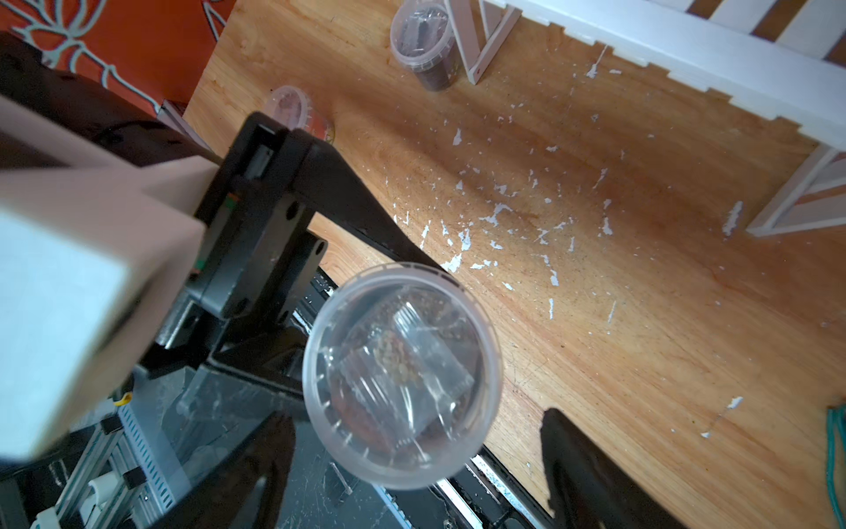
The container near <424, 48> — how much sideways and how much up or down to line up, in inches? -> Right by 0.3 inches and up by 5.2 inches
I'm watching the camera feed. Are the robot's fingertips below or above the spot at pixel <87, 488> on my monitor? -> Above
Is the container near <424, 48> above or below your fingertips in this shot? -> Above
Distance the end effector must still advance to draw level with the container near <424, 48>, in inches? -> Approx. 11.6 inches
